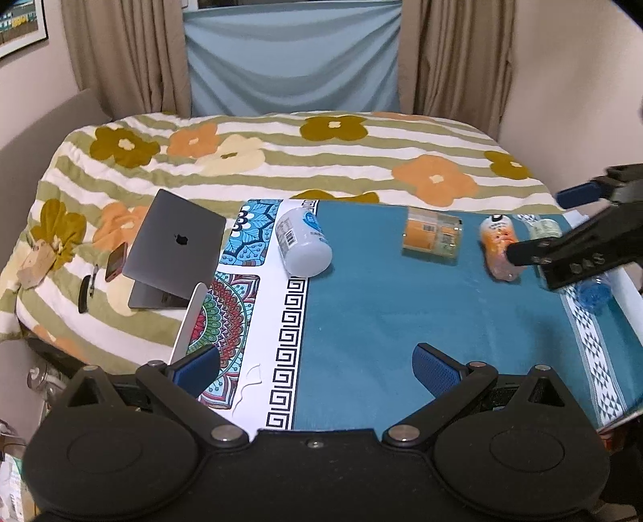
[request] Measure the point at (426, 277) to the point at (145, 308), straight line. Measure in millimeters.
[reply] 588 millimeters
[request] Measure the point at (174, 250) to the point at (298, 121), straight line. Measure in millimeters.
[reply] 811 millimeters
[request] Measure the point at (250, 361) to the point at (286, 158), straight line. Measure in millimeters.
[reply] 810 millimeters
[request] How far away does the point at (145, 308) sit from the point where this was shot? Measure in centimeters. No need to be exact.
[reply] 61 centimeters
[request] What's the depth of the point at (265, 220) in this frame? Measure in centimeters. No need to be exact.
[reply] 47 centimeters
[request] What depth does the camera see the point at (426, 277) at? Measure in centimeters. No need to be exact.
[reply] 39 centimeters
